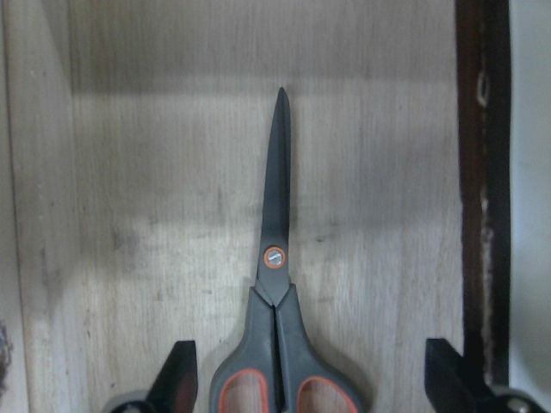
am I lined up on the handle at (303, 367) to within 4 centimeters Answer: Yes.
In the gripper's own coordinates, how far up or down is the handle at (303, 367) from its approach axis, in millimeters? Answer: 25 millimeters down.
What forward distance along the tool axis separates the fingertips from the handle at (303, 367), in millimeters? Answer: 33 millimeters.
